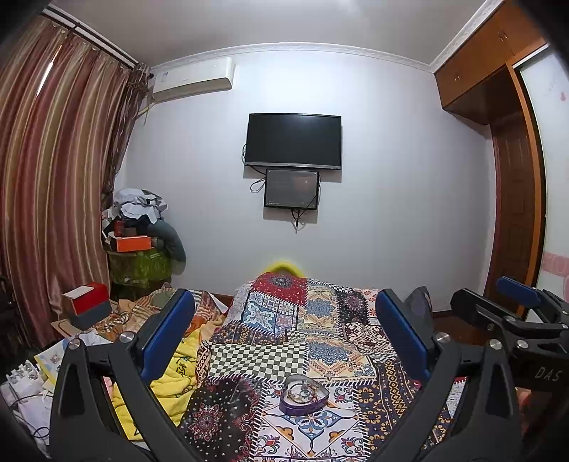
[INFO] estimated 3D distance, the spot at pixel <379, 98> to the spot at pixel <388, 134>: 0.36 m.
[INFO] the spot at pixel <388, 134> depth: 1.55 m.
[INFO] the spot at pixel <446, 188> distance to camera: 1.53 m.
